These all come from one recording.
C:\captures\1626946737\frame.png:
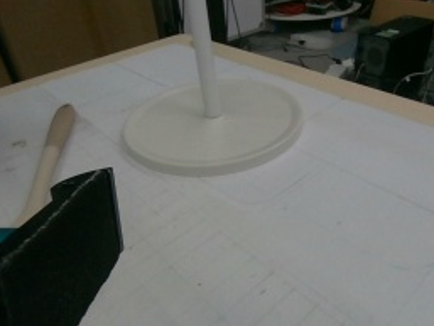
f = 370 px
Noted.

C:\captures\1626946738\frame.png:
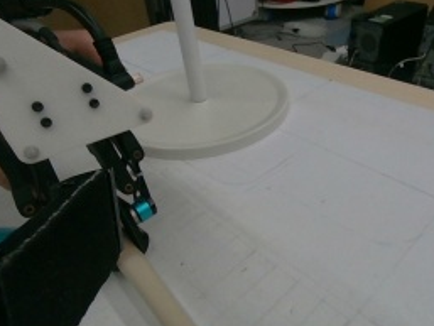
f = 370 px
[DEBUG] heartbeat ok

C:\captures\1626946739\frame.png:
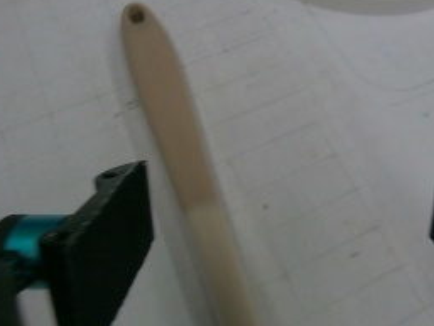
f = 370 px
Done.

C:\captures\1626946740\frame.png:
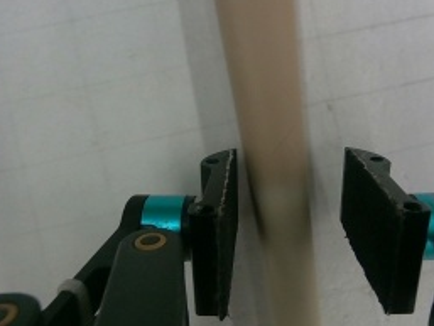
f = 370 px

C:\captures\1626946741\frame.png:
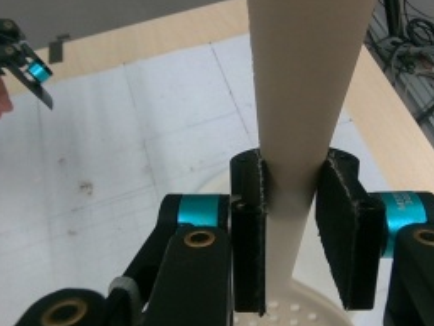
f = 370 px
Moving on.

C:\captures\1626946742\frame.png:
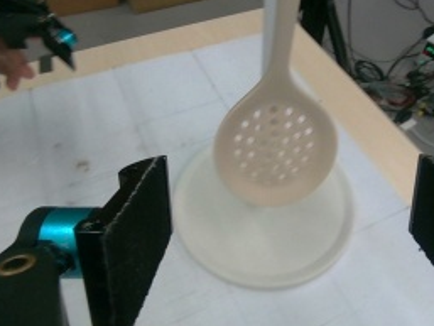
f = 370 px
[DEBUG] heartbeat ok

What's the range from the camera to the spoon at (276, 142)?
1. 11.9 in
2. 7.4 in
1
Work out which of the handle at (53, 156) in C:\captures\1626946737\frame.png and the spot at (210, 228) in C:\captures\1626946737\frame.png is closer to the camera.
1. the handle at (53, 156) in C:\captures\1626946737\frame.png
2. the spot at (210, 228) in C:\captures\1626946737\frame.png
2
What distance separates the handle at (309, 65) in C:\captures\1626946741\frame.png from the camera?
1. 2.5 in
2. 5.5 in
1
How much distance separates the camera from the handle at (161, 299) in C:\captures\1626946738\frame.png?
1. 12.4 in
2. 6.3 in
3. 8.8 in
3
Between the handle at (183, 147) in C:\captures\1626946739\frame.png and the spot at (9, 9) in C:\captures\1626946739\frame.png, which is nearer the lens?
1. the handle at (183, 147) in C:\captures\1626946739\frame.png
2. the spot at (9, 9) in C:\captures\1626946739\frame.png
1
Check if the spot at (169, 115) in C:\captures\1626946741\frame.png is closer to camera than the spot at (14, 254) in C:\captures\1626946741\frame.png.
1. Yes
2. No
2
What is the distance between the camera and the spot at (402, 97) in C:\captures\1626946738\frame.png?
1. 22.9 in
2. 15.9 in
2
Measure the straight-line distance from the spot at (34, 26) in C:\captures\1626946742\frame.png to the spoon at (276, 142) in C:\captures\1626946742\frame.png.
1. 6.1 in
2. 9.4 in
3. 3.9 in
2
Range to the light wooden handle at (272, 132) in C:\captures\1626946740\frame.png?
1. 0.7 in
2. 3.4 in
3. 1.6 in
2
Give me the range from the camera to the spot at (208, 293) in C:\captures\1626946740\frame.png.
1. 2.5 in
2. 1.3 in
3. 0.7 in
1
